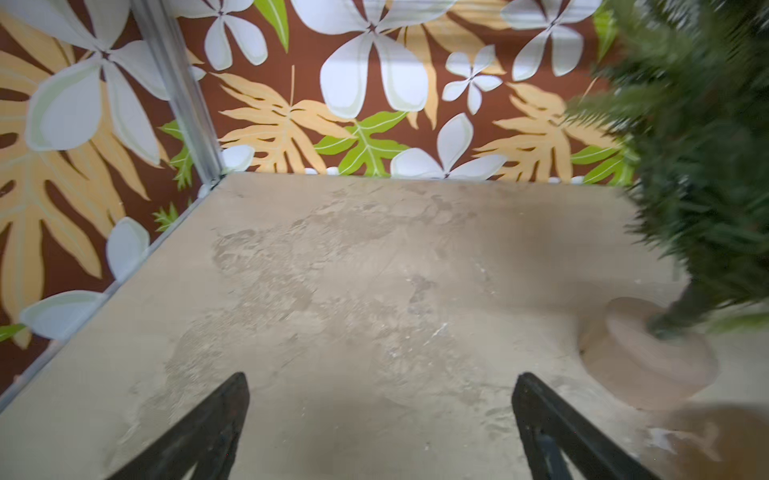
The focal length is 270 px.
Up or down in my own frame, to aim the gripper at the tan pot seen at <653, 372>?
down

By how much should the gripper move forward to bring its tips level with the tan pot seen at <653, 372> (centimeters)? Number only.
7.7

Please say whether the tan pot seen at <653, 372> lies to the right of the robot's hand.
yes

